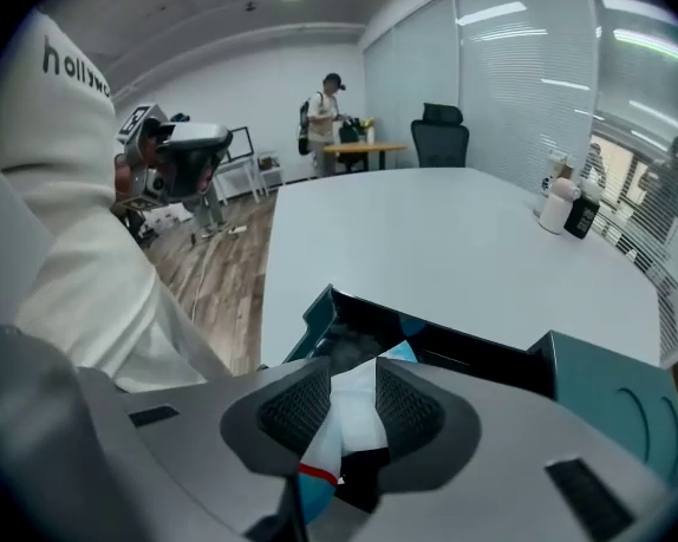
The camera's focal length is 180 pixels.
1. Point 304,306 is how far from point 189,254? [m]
2.377
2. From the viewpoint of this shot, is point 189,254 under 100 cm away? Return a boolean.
false
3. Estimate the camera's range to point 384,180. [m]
0.573
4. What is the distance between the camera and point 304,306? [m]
0.220
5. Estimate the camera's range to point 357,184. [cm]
55.5
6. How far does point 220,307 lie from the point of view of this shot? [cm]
117.7
